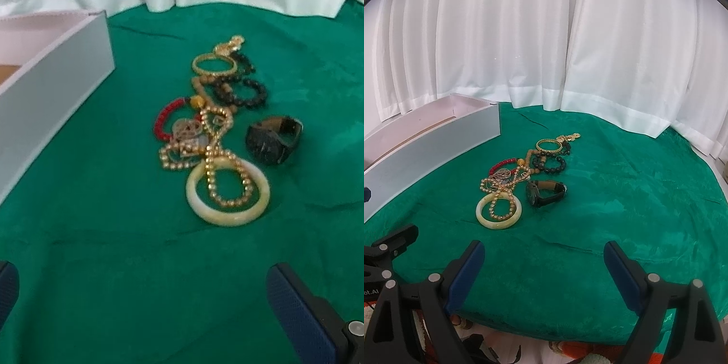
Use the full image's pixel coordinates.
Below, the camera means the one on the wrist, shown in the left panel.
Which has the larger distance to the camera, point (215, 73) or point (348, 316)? point (215, 73)
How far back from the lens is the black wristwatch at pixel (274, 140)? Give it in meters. 0.282
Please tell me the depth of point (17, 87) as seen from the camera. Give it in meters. 0.250
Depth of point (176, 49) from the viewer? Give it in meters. 0.463
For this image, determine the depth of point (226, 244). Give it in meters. 0.244
